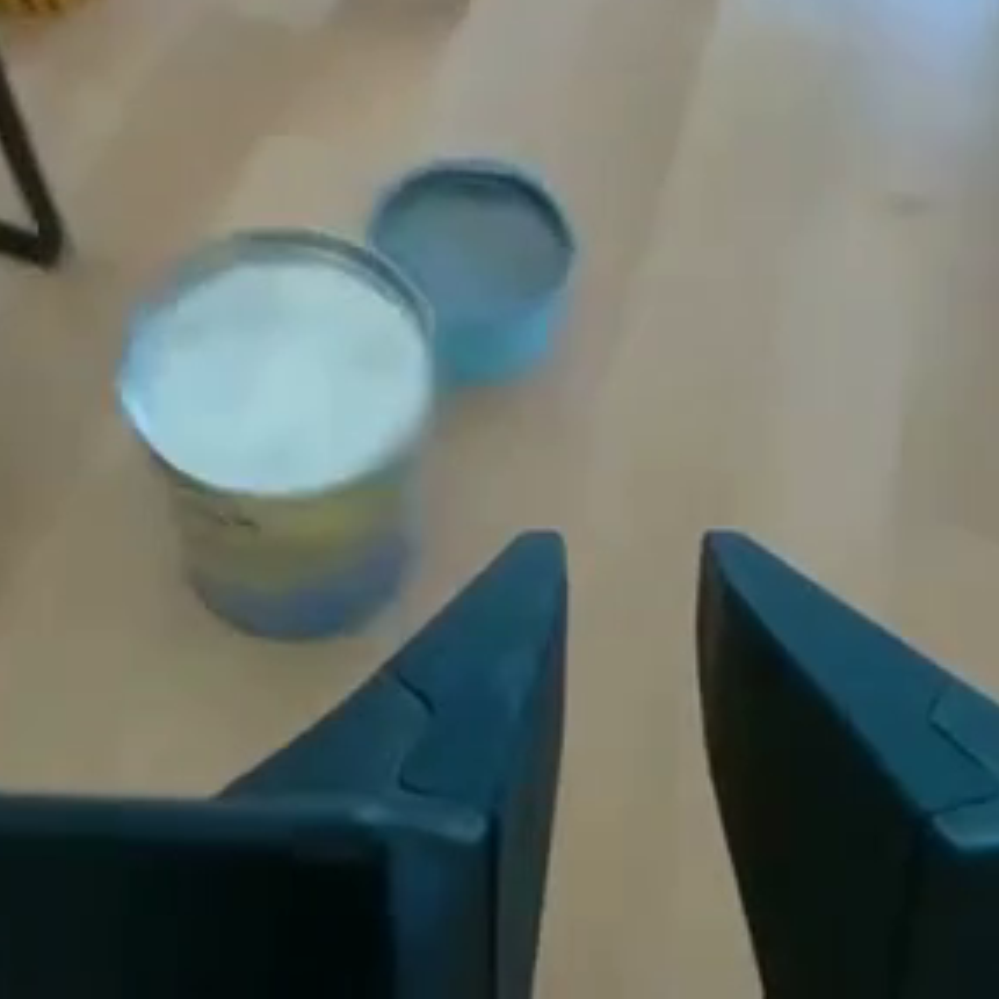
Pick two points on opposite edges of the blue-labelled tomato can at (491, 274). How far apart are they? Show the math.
Physical size ≈ 7.1 cm
Edge pixels: (433, 165), (538, 361)
Apparent size = √((538 − 433)² + (361 − 165)²) = 222 px
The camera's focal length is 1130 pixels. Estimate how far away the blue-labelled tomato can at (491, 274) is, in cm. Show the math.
Distance = focal length × physical size ÷ apparent size = 1130 × 7.1 ÷ 222 = 36.1 cm
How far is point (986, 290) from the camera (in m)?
0.405
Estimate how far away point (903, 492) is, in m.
0.359
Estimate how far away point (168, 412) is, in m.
0.241
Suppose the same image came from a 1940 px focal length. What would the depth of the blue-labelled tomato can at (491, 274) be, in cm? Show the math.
Distance = focal length × physical size ÷ apparent size = 1940 × 7.1 ÷ 222 = 62.0 cm
